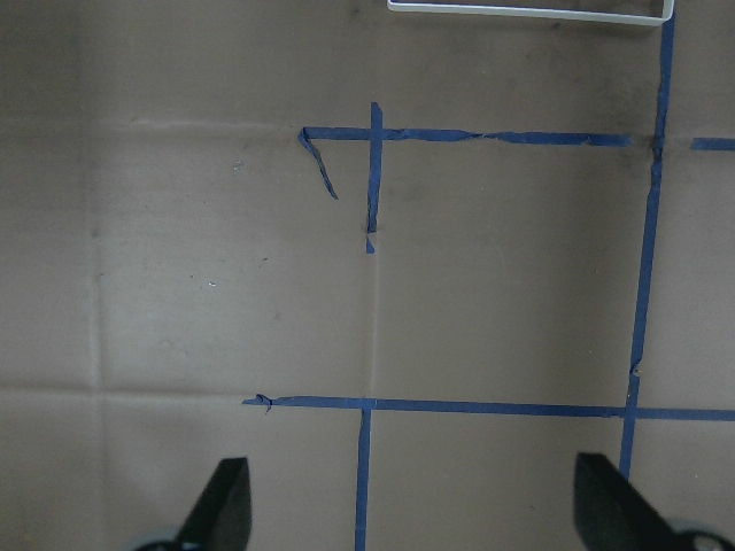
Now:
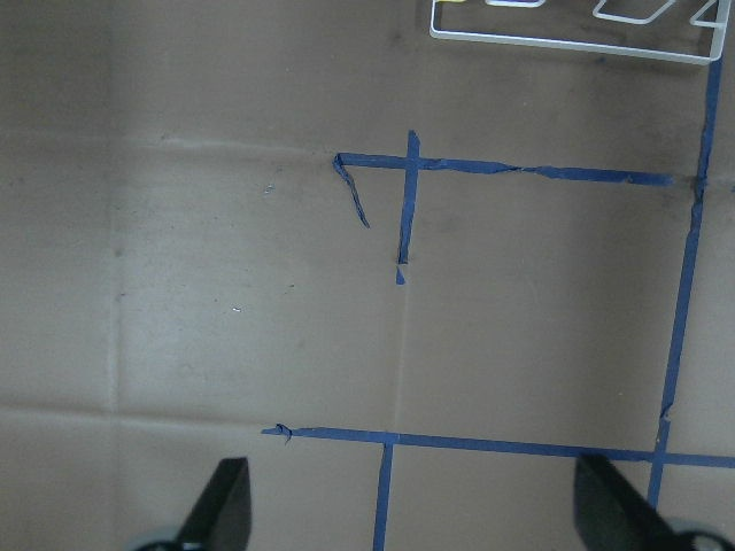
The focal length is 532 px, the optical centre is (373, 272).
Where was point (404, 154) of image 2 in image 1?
[368, 125]
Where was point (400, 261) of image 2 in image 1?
[369, 230]
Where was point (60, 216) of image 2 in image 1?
[37, 200]
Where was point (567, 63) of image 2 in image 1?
[523, 30]
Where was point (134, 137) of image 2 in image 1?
[105, 119]
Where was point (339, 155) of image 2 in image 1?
[304, 129]
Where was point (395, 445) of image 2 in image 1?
[373, 411]
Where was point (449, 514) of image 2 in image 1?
[428, 476]
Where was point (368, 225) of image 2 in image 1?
[335, 197]
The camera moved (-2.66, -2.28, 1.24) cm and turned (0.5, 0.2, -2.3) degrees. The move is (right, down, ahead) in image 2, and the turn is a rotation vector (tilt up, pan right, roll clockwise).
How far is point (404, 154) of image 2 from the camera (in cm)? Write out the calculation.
In image 1: (368, 125)
Lens distortion: small
With the camera's turn undone = (368, 125) rotated by (-0.5, -0.2, 2.3) degrees = (372, 130)
Shift in x = 372 − 404 = -32 px
Pixels from centre = 372 − 373 = -1 px
Depth = (focal length × move right − pixels from centre × move ahead) / shift = (532 × (-2.66) − (-1) × 1.24) / (-32) = (-1415.12 − (-1.24)) / (-32) = -1413.88 / (-32) = 44.2 cm
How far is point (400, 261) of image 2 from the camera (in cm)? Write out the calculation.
In image 1: (369, 230)
Lens distortion: small
With the camera's turn undone = (369, 230) rotated by (-0.5, -0.2, 2.3) degrees = (369, 235)
Shift in x = 369 − 400 = -31 px
Pixels from centre = 369 − 373 = -4 px
Depth = (focal length × move right − pixels from centre × move ahead) / shift = (532 × (-2.66) − (-4) × 1.24) / (-31) = (-1415.12 − (-4.96)) / (-31) = -1410.16 / (-31) = 45.5 cm
